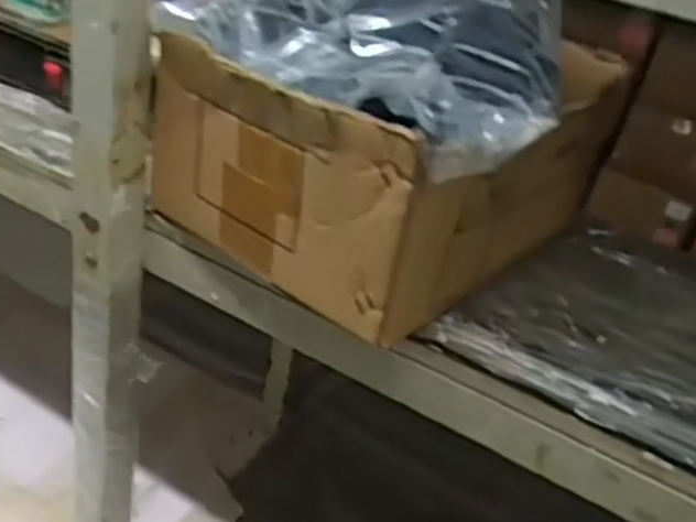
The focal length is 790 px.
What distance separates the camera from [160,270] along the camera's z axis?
0.65 meters

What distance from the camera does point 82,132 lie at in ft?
1.88

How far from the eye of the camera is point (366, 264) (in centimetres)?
49.8

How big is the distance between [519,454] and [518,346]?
7.4 cm

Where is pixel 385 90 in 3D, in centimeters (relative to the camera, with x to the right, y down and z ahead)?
(2.3, -10.3, 47.9)

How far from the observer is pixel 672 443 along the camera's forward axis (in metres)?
0.50

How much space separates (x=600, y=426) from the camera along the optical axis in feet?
1.65

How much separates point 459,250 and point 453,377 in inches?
3.45

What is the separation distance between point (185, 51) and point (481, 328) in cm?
28.4

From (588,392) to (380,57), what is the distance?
0.26 metres

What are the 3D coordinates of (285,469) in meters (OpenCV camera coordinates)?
(-0.082, 0.274, 1.034)

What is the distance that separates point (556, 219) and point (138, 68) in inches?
14.70

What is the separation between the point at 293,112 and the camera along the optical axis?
1.572 ft

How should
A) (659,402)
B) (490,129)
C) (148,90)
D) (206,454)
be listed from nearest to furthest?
(490,129)
(659,402)
(148,90)
(206,454)

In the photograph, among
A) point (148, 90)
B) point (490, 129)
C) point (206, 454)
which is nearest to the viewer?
point (490, 129)

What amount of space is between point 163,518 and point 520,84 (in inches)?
26.52

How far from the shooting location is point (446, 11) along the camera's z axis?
0.48 metres

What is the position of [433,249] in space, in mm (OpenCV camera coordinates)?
(55, -7, 508)

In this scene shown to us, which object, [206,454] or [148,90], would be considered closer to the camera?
[148,90]

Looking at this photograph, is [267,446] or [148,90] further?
[267,446]

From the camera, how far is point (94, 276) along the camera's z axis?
636 mm

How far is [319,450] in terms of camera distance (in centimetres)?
103.6

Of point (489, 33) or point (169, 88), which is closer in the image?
point (489, 33)
